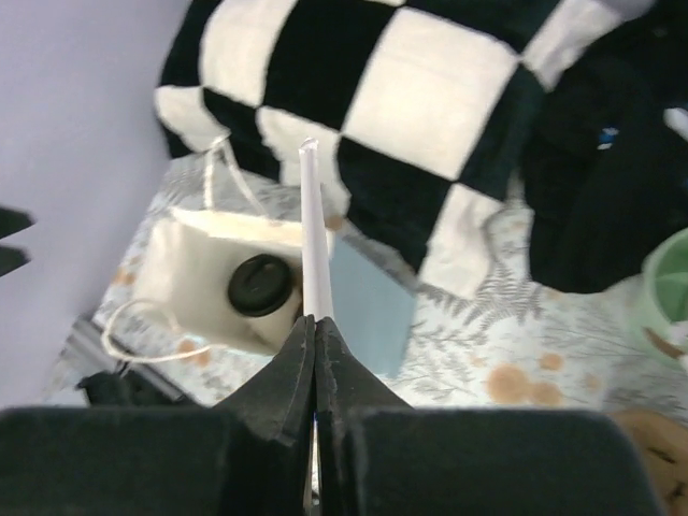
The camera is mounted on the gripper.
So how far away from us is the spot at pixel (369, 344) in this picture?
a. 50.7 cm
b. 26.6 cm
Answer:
a
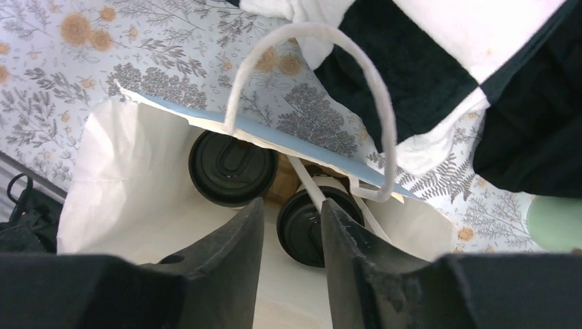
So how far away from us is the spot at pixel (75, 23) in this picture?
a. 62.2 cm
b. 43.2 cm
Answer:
b
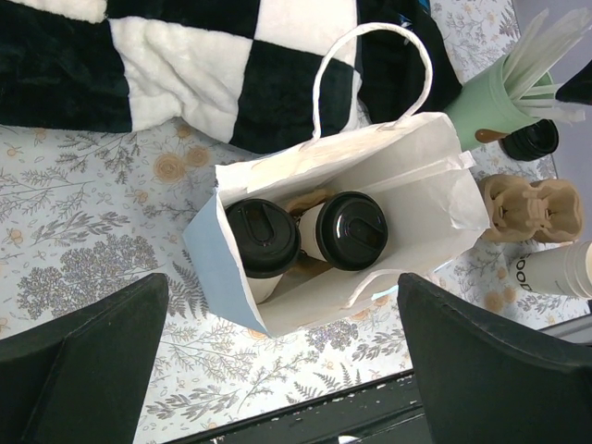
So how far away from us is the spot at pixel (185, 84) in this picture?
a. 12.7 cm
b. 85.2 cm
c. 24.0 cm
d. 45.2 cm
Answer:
d
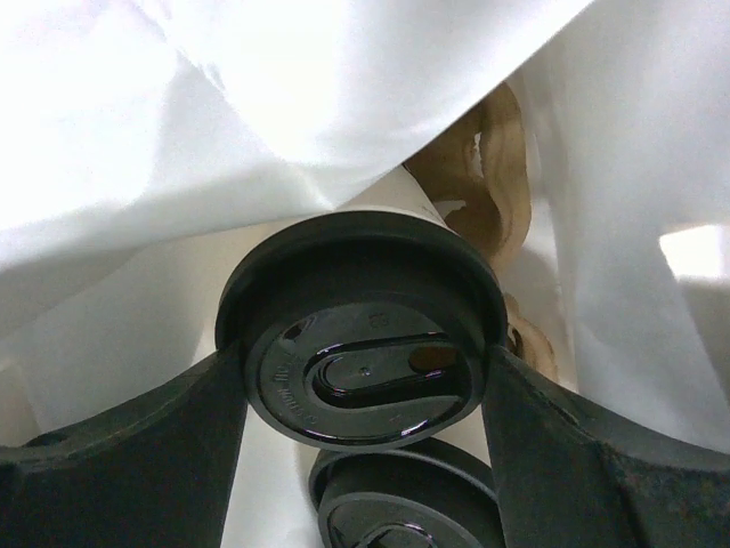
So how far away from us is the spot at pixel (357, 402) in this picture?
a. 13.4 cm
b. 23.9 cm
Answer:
a
